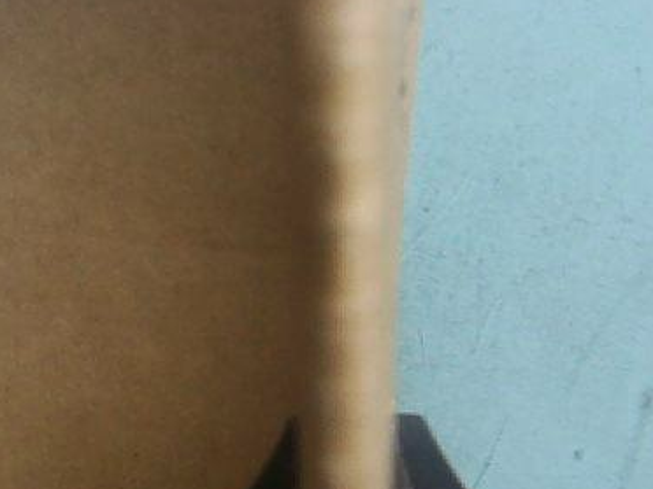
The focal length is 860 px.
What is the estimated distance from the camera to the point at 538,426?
0.347m

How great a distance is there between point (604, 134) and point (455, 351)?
0.117 meters

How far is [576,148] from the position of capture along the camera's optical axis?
0.375 m

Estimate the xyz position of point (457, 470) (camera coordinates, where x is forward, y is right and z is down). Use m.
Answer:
(0.341, 0.052, 0.089)

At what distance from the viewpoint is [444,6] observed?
387mm

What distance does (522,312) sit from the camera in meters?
0.357

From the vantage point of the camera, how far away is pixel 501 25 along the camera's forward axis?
38.7 cm

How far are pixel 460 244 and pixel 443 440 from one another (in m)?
0.081

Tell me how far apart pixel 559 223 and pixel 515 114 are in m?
0.052

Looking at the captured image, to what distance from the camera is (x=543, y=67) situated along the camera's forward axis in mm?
383

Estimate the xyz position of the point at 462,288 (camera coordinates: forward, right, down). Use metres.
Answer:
(0.358, 0.057, 0.018)

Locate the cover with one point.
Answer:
(50, 221)

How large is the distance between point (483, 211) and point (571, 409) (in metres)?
0.089

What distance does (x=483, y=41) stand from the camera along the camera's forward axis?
0.384 metres

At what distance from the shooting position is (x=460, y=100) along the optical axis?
37.7cm
